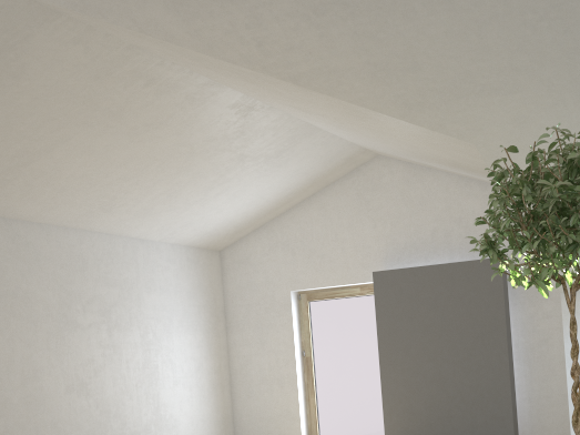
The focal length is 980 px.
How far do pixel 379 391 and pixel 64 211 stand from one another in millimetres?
4360

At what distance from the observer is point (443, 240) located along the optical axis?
11764mm

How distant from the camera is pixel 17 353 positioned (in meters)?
9.76

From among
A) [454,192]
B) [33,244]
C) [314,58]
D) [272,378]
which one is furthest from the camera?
[272,378]

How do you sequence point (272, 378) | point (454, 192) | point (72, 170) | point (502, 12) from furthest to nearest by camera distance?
1. point (272, 378)
2. point (454, 192)
3. point (72, 170)
4. point (502, 12)

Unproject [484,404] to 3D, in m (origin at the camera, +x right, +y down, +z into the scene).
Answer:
(2.20, 2.11, 10.96)

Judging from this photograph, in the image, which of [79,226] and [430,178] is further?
[430,178]

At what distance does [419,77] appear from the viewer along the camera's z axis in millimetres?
7197

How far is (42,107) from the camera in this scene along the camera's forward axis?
8443 mm

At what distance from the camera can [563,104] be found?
723cm

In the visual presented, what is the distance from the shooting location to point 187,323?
1231 centimetres

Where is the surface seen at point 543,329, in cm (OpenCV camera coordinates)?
(290, 125, 1104)

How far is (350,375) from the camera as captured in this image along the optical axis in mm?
12367

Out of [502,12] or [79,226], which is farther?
[79,226]

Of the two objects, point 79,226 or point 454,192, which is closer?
point 79,226

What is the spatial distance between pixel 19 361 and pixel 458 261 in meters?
5.01

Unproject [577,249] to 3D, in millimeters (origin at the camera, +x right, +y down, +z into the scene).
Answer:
(1146, 115, 3876)

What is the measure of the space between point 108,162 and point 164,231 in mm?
2221

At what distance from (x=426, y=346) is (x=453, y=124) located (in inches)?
171

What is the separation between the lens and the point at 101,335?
10867mm

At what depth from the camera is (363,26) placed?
6813 mm

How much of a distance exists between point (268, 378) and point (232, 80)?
519 cm

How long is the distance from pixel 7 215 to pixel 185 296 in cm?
295
